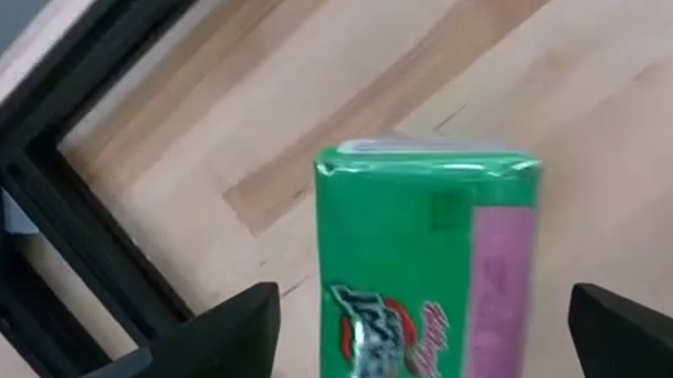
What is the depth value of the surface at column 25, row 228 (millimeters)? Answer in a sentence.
The depth of the surface at column 25, row 228 is 245 mm.
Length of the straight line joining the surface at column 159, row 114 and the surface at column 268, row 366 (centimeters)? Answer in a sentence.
Going straight from the surface at column 159, row 114 to the surface at column 268, row 366 covers 17.3 cm.
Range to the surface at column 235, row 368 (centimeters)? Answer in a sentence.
From the viewpoint of this photo, the surface at column 235, row 368 is 8.2 cm away.
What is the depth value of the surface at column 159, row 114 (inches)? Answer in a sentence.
Relative to the camera, the surface at column 159, row 114 sits at a depth of 9.5 in.
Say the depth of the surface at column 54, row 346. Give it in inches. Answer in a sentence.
In camera coordinates, the surface at column 54, row 346 has a depth of 9.8 in.
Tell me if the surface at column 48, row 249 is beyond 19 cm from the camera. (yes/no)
Yes
